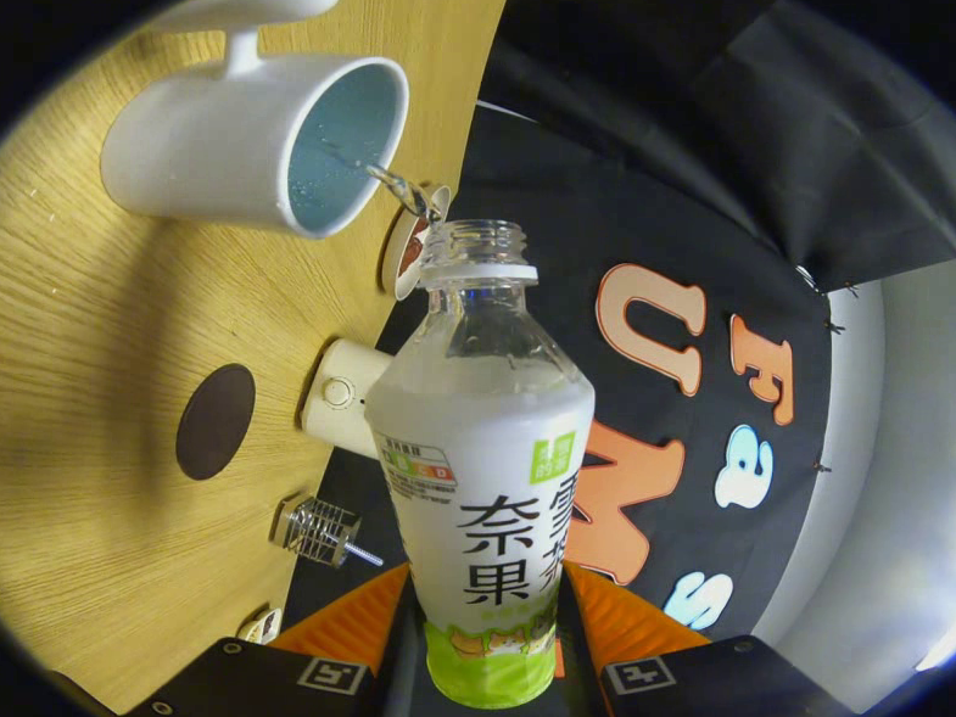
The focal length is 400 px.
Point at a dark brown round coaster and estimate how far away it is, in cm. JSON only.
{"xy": [213, 427], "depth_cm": 23.6}
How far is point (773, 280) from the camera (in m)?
0.968
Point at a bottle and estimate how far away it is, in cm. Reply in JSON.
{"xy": [484, 393], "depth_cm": 7.9}
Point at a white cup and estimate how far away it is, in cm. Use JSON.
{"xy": [234, 144], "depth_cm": 5.5}
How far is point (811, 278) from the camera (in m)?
1.017
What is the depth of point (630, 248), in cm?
82.3
